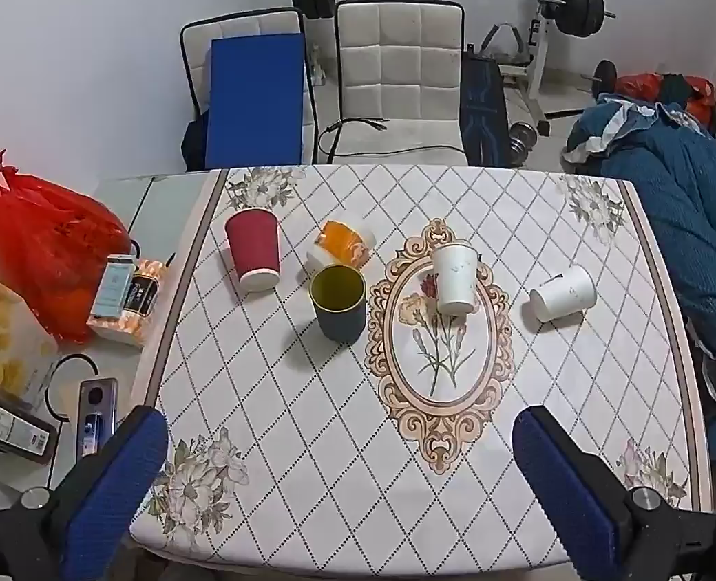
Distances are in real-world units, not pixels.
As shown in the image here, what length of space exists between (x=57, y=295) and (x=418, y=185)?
65.5 centimetres

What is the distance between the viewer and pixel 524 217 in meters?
0.70

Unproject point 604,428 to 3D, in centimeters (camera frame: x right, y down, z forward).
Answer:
(34.9, 19.4, 50.0)

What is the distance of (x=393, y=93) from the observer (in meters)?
1.27

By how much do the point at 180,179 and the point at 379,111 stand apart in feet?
2.54

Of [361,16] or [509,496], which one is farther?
[361,16]

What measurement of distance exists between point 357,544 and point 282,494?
0.370 ft

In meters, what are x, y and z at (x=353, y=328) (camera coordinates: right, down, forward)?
(-0.006, 0.050, 0.554)

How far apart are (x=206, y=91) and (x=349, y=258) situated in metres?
1.01

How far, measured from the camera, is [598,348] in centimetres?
56.4

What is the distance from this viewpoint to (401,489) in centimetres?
47.9

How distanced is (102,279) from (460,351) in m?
0.57

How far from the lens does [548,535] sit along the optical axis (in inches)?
16.91

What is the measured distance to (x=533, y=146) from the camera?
1808mm

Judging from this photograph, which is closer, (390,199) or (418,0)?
(390,199)

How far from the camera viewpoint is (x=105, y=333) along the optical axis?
0.58 m

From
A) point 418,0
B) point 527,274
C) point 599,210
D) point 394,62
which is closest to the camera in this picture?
point 527,274

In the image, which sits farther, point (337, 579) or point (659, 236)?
point (659, 236)

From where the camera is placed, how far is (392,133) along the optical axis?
4.247 feet

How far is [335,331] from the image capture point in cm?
55.5

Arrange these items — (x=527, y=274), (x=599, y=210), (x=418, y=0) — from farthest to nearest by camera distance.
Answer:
(x=418, y=0), (x=599, y=210), (x=527, y=274)

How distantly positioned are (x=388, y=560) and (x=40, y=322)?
2.087 ft

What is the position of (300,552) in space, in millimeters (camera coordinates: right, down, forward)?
(-66, 319, 438)
